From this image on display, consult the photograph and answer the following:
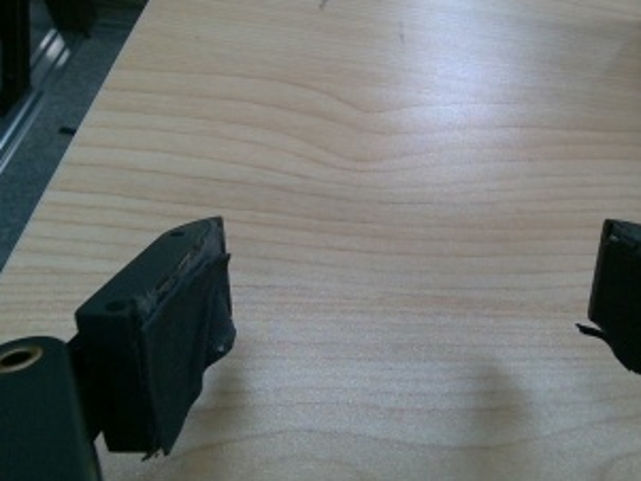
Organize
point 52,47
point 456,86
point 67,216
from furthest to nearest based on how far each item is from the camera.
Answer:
point 52,47 → point 456,86 → point 67,216

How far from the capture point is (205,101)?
194mm

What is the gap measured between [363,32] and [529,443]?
7.74 inches

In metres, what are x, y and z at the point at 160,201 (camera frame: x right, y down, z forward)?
(-0.054, -0.014, 0.165)

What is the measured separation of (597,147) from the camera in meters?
0.193

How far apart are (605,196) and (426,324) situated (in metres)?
0.100

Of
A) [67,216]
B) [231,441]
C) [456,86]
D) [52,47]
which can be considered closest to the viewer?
[231,441]

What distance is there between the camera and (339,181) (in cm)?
17.4

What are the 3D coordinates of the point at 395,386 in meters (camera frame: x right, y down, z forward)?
(0.022, 0.042, 0.131)

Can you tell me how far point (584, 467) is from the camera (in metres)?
0.120

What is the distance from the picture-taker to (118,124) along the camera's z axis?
18.4 centimetres

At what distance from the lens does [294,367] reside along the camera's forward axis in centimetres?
13.4

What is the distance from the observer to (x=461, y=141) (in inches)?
7.49

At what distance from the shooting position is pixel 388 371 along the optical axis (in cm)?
13.4

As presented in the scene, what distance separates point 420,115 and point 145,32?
0.131 m

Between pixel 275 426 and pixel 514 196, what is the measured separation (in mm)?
121

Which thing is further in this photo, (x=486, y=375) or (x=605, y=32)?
(x=605, y=32)

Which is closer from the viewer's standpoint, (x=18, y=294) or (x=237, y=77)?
(x=18, y=294)

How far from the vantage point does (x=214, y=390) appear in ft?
0.425

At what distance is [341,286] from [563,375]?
0.074m

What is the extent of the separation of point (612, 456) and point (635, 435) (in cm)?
1.1

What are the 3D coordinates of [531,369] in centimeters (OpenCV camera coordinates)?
(6.4, 3.9, 13.5)

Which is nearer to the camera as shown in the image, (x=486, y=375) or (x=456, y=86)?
(x=486, y=375)
